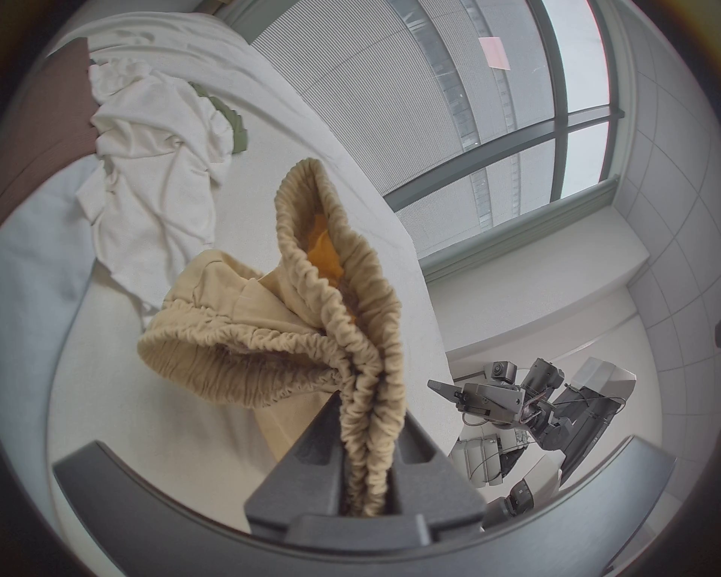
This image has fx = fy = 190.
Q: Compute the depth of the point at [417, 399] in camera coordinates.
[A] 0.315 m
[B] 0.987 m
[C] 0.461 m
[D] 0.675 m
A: [C]
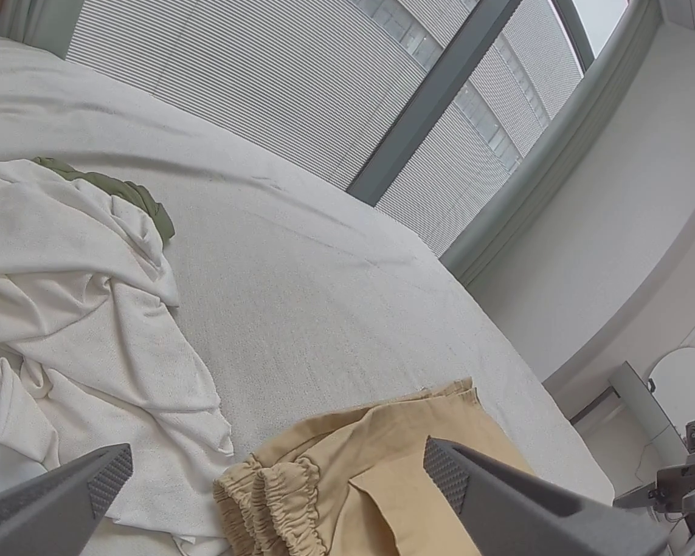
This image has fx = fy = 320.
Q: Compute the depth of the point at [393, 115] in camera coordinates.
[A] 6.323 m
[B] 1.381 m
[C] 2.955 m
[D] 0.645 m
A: [B]
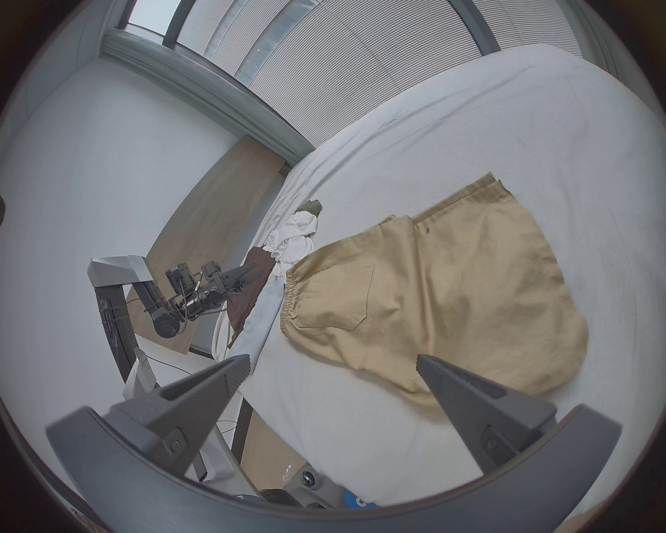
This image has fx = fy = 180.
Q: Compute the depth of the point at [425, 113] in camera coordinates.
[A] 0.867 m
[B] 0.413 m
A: [B]
